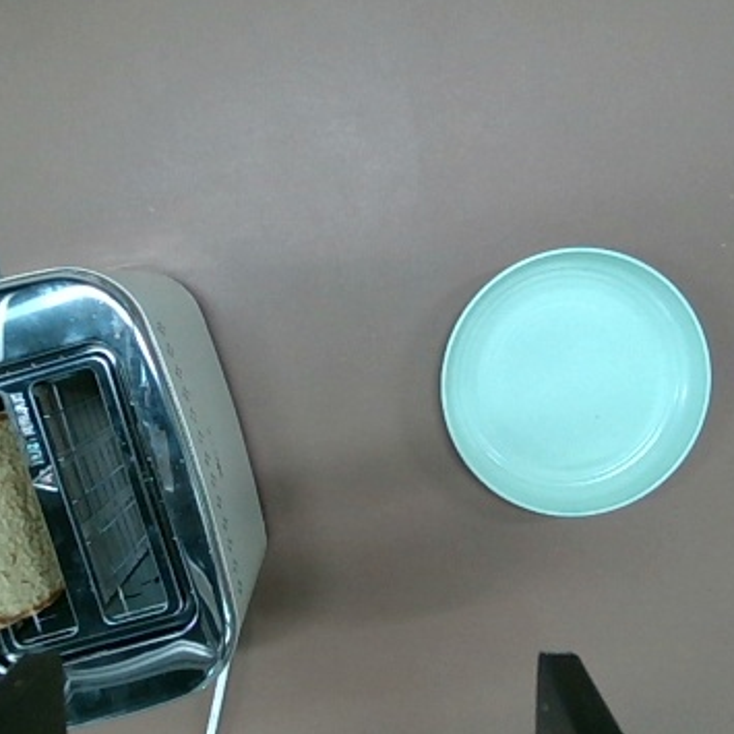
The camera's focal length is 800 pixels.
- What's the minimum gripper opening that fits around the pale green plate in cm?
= 19.9
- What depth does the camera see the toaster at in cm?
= 47.7
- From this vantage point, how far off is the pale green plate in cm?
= 60.2
